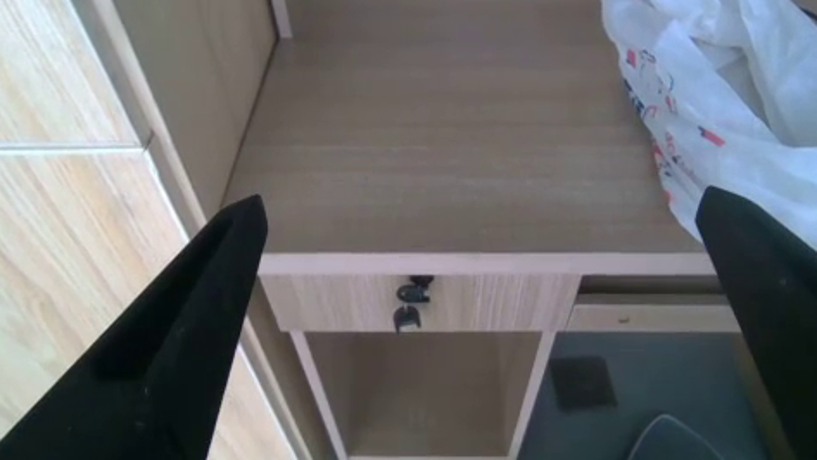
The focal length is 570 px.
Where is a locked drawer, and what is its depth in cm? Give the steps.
Location: (325, 303)
Endpoints: (272, 303), (572, 303)
Span in the image = 572 − 272 = 300 px
Physical span ≈ 28.5 cm
Distance = focal length × physical span ÷ span in the image = 570 × 28.5 ÷ 300 = 54.1 cm
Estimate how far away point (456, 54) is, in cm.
64.0
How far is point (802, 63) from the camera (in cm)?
54.5
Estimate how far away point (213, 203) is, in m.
0.47
